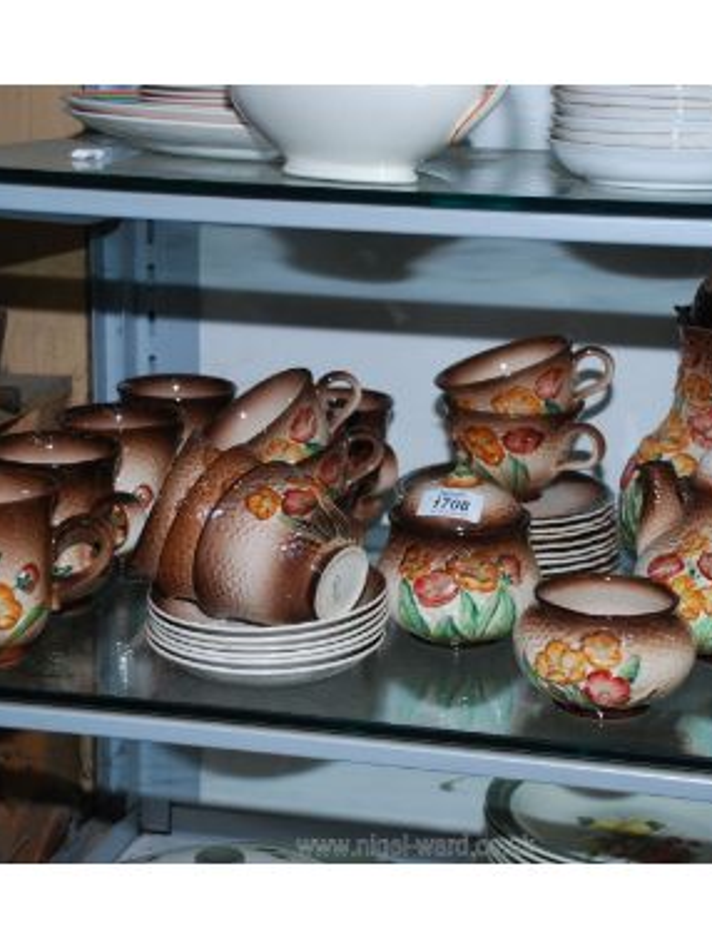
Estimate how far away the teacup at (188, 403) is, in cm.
156.0
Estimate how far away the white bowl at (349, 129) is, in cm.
120.0
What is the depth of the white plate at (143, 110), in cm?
132.7
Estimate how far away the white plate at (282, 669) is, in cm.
130.7
